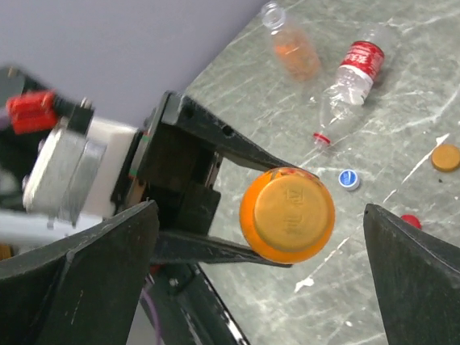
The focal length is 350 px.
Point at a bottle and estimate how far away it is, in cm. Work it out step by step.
Location: (290, 44)
Edges: (273, 51), (304, 31)
Size in pixels = √((304 - 273)² + (51 - 31)²) = 37 px
Physical size ≈ 5.8 cm
Distance from the camera = focal length · physical size / size in pixels = 350 · 5.8 / 37 = 54.9 cm
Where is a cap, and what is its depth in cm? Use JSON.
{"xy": [286, 204], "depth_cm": 18.3}
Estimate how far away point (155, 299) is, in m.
0.618
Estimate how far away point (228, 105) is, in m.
0.726
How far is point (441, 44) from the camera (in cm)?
57.7
